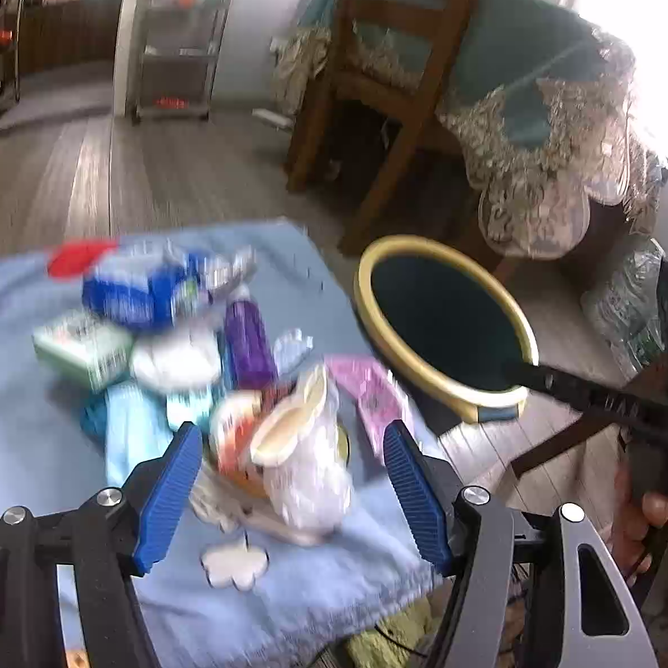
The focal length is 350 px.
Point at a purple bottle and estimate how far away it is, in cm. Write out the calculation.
Pixel: (245, 334)
Edges: (228, 350), (266, 339)
Apparent size = sqrt((266 - 228)^2 + (350 - 339)^2) = 40 px
Physical size: about 3.2 cm
Depth = focal length * physical size / apparent size = 350 * 3.2 / 40 = 28.0 cm
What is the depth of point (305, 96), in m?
0.849
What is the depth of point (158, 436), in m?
0.207
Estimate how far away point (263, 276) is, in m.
0.368
